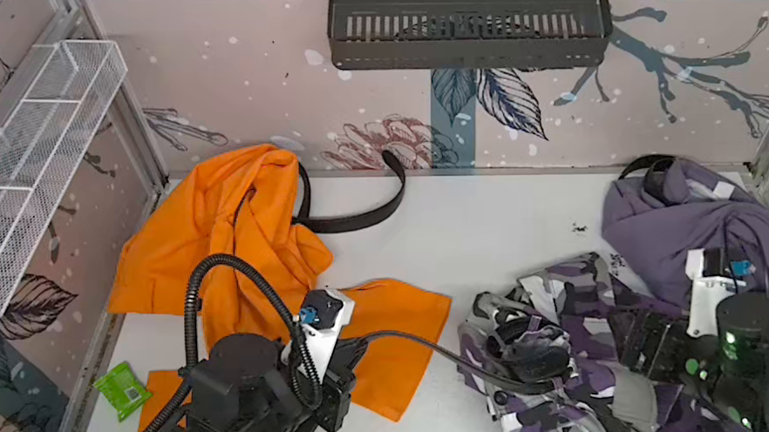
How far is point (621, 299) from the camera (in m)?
0.985
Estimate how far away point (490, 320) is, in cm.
87.6
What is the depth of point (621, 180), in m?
1.194
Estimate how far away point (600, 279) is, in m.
0.996
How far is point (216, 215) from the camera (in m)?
0.989
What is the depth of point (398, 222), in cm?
116.3
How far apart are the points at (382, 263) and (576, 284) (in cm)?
32.7
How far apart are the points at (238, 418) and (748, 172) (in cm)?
111.5
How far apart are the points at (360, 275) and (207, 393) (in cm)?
53.6
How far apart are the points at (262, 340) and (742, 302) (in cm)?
42.4
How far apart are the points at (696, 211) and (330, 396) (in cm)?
69.8
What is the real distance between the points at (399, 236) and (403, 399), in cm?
31.4
